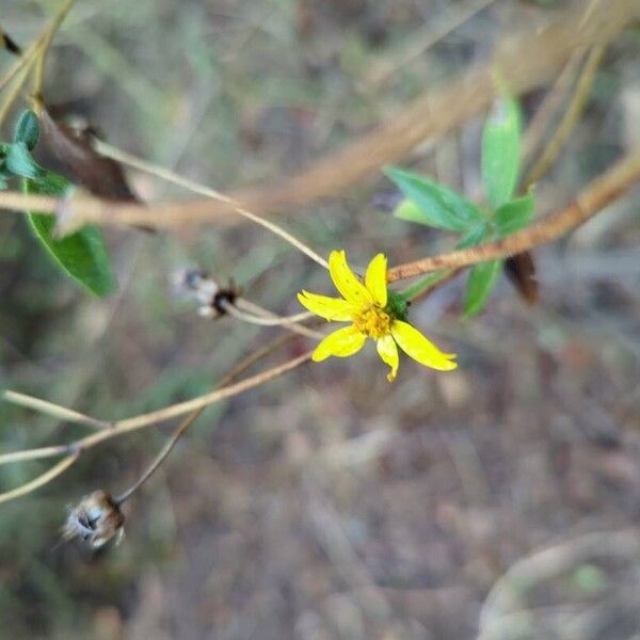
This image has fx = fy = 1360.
I'd like to know the width of the green leaf pair near <468, 213>. I need it in centimeters. Answer: 2.8 cm.
From the image, estimate how long the green leaf near <74, 246> really is. I need it in centimeters. Answer: 2.5 cm.
how wide would u say the yellow flower near <370, 319> is
I need it in centimeters. Answer: 2.7 cm.
Give your best guess for how wide the green leaf near <74, 246> is. I need it in centimeters. Answer: 1.0 cm.
Measure the width of the brown twig near <195, 416> from the image. I need it in centimeters. Answer: 0.1 cm.
Estimate the actual length of the green leaf pair near <468, 213>. I need it in centimeters. Answer: 4.0 cm.
Estimate the camera's range to the brown dried leaf near <84, 161>. I need it in centimeters. Answer: 24.6 cm.
Taking depth into account, what's the distance between the brown twig near <195, 416> and the green leaf pair near <468, 213> (centimeters)? Answer: 6.0 cm.
